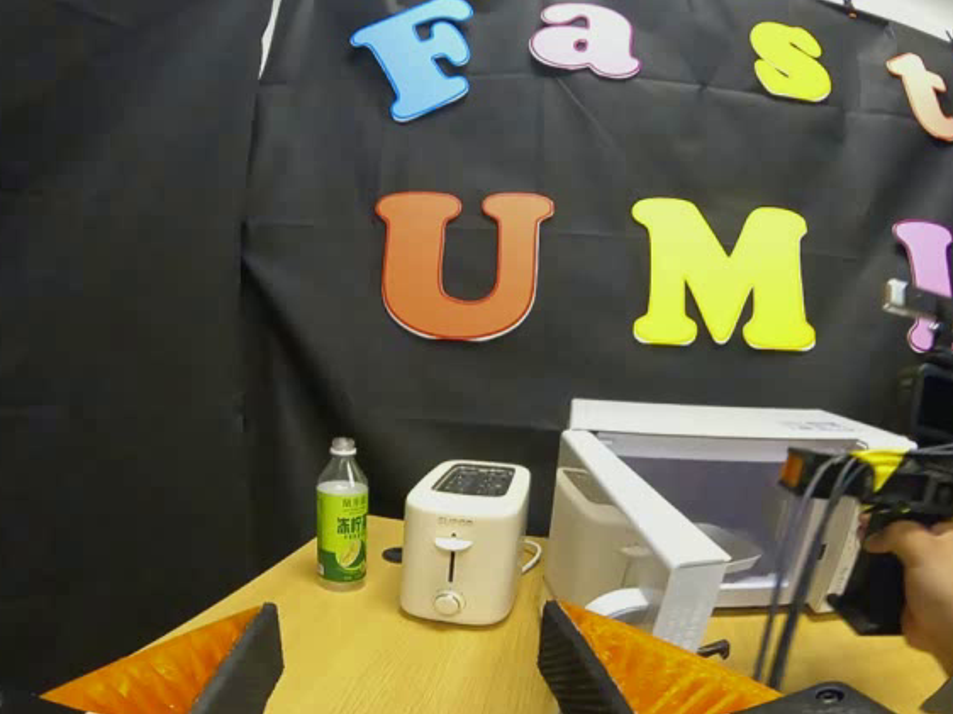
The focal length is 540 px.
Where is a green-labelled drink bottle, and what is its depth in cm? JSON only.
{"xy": [341, 485], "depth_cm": 56.9}
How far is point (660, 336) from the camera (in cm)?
84.5
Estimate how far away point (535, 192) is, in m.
0.881
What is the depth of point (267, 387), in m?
0.935
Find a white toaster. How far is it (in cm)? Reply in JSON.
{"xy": [470, 494], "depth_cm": 54.4}
